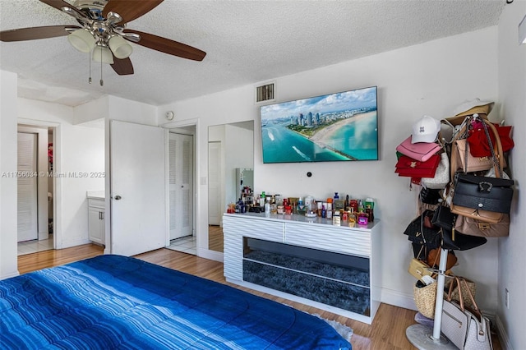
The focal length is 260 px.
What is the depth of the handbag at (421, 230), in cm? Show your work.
Edges: (428, 210), (428, 248)
Actual size: about 28.9 cm
Apparent size = 248 - 210 = 38 px
Depth = focal length * actual size / apparent size = 260 * 28.9 / 38 = 197.7 cm
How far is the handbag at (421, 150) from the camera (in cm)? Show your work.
Edges: (398, 145), (435, 153)
Actual size: about 26.4 cm
Apparent size = sqrt((435 - 398)^2 + (153 - 145)^2) = 38 px
Depth = focal length * actual size / apparent size = 260 * 26.4 / 38 = 180.6 cm
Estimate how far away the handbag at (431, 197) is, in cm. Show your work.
Edges: (418, 196), (441, 196)
Actual size: about 17.5 cm
Apparent size = 441 - 418 = 23 px
Depth = focal length * actual size / apparent size = 260 * 17.5 / 23 = 197.8 cm
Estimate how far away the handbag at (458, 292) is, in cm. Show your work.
Edges: (444, 294), (476, 305)
Actual size: about 24.9 cm
Apparent size = sqrt((476 - 444)^2 + (305 - 294)^2) = 34 px
Depth = focal length * actual size / apparent size = 260 * 24.9 / 34 = 190.4 cm
